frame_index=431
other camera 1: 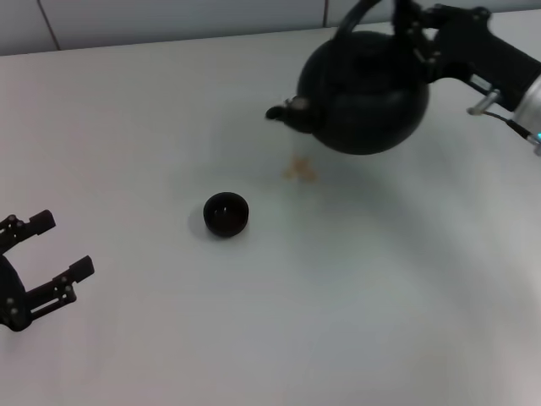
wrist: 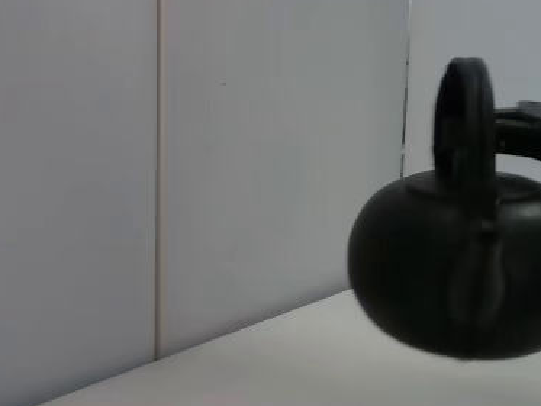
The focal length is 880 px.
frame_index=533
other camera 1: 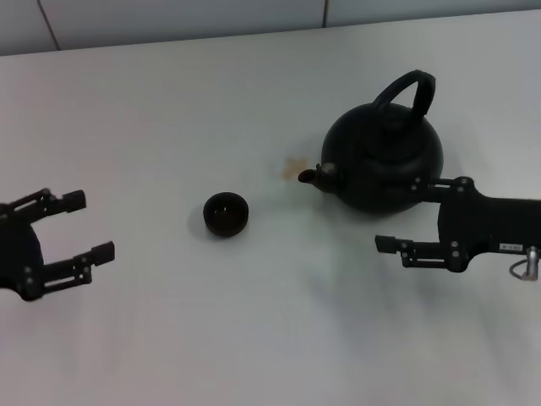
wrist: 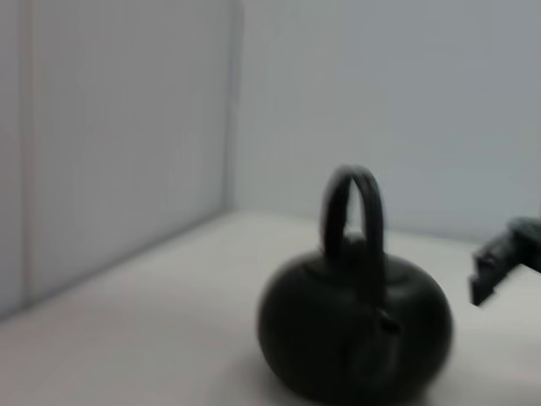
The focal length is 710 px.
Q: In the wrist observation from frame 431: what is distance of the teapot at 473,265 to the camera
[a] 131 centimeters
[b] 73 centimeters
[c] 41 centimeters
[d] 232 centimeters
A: [c]
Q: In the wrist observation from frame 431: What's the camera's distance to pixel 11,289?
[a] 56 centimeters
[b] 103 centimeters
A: [a]
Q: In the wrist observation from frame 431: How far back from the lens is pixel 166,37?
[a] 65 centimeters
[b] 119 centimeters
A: [a]
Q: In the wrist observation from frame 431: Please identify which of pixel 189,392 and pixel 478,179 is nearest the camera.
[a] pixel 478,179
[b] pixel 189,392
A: [a]
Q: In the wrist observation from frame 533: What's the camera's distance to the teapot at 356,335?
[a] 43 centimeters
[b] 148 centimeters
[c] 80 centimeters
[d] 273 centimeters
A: [a]
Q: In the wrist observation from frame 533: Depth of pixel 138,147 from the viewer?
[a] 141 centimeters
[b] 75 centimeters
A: [b]
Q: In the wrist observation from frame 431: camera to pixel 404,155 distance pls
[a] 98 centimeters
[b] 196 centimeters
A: [a]
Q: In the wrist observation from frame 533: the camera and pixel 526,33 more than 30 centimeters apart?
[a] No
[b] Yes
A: [b]
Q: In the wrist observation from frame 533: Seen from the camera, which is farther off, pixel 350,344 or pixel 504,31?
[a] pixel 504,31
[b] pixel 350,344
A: [a]
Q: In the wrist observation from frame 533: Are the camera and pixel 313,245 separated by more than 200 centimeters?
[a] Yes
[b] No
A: [b]
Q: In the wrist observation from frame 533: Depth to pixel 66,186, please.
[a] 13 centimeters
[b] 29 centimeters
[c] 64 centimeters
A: [c]
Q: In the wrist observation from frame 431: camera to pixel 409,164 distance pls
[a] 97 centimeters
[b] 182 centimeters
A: [a]
